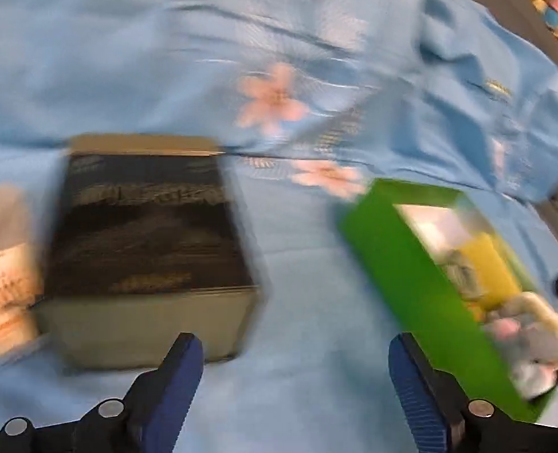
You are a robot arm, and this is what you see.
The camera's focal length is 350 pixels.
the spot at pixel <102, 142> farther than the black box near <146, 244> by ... 0.050 m.
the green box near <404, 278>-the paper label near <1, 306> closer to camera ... The paper label.
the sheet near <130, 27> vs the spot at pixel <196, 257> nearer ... The spot at pixel <196, 257>.
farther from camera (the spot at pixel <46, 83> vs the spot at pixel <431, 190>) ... The spot at pixel <431, 190>.
